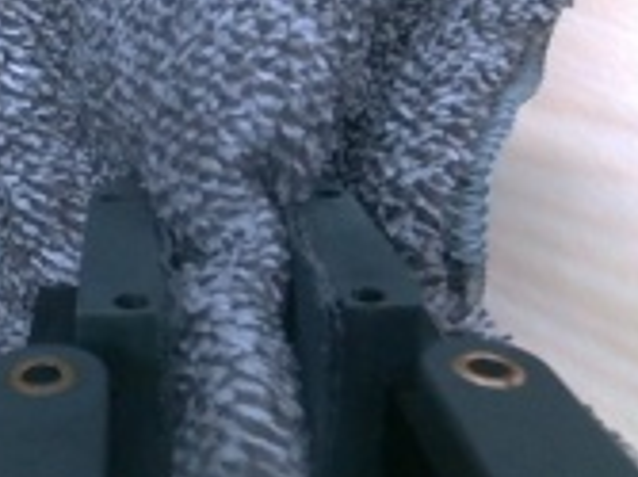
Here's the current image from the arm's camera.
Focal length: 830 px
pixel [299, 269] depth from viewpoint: 7.8 cm
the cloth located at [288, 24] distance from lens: 8.1 cm
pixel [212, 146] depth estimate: 7.9 cm
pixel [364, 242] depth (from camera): 7.8 cm
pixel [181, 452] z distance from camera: 7.1 cm
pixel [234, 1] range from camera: 8.2 cm
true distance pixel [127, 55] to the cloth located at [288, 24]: 1.8 cm
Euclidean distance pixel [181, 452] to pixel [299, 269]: 2.0 cm
